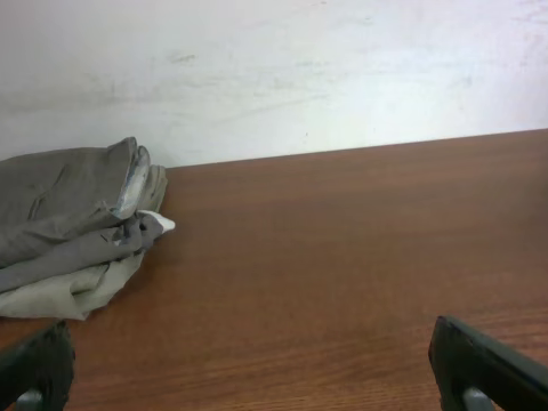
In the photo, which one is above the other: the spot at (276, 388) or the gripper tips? the gripper tips
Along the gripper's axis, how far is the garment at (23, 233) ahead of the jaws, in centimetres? roughly 22.6 centimetres
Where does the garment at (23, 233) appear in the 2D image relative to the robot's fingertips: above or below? above
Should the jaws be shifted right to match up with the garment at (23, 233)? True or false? false
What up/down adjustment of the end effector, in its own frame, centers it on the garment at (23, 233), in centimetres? 10.2 centimetres down
